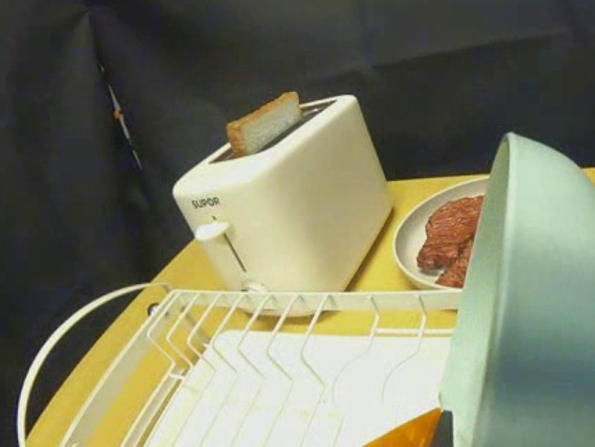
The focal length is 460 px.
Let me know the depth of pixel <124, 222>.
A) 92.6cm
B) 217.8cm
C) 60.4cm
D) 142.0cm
A) 92.6cm
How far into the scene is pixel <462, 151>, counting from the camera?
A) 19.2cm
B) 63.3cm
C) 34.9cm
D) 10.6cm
B) 63.3cm
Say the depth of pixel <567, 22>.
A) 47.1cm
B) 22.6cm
A) 47.1cm
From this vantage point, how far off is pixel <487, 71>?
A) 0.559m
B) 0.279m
A) 0.559m
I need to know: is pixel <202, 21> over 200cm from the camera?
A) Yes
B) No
B) No
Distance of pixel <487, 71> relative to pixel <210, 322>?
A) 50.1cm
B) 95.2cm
A) 50.1cm
